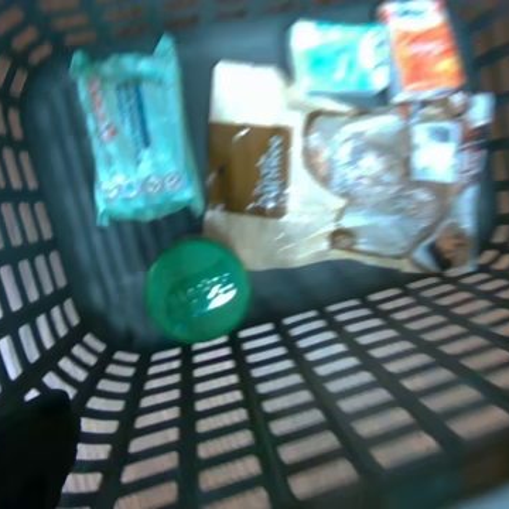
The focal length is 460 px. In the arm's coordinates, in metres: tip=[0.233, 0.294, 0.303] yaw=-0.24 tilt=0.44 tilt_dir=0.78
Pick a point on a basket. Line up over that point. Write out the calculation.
Basket: pixel (392, 389)
Spot straight below the gripper: (221, 281)
Offset right in the picture ≈ 0.083 m
Offset up in the picture ≈ -0.048 m
Picture right, in the arm's axes = (cos(yaw), sin(yaw)) = (cos(-0.24), sin(-0.24)) = (0.971, -0.238)
Picture up, in the arm's axes = (-sin(yaw), cos(yaw)) = (0.238, 0.971)
Move = offset right · picture right + offset up · picture up = 0.083 · (0.971, -0.238) + (-0.048) · (0.238, 0.971) = (0.069, -0.066) m
New position = tip + move = (0.233, 0.294) + (0.069, -0.066) = (0.302, 0.228) m
Distance to move = √(0.069² + (-0.066)²) = 0.095 m
Lined up already (within 0.02 m)? 0.095 ≥ 0.02, so no
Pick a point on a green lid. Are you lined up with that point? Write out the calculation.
Green lid: pixel (197, 280)
Spot straight below the gripper: (221, 281)
Offset right in the picture ≈ -0.015 m
Offset up in the picture ≈ 0.002 m
Picture right, in the arm's axes = (cos(yaw), sin(yaw)) = (cos(-0.24), sin(-0.24)) = (0.971, -0.238)
Picture up, in the arm's axes = (-sin(yaw), cos(yaw)) = (0.238, 0.971)
Move = offset right · picture right + offset up · picture up = -0.015 · (0.971, -0.238) + 0.002 · (0.238, 0.971) = (-0.014, 0.006) m
New position = tip + move = (0.233, 0.294) + (-0.014, 0.006) = (0.219, 0.300) m
Distance to move = √((-0.014)² + 0.006²) = 0.015 m
Lined up (within 0.02 m)? 0.015 < 0.02, so yes
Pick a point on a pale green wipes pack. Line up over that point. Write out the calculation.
Pale green wipes pack: pixel (127, 85)
Spot straight below the gripper: (221, 281)
Offset right in the picture ≈ -0.061 m
Offset up in the picture ≈ 0.132 m
Picture right, in the arm's axes = (cos(yaw), sin(yaw)) = (cos(-0.24), sin(-0.24)) = (0.971, -0.238)
Picture up, in the arm's axes = (-sin(yaw), cos(yaw)) = (0.238, 0.971)
Move = offset right · picture right + offset up · picture up = -0.061 · (0.971, -0.238) + 0.132 · (0.238, 0.971) = (-0.028, 0.143) m
New position = tip + move = (0.233, 0.294) + (-0.028, 0.143) = (0.205, 0.437) m
Distance to move = √((-0.028)² + 0.143²) = 0.146 m
Lined up already (within 0.02 m)? 0.146 ≥ 0.02, so no
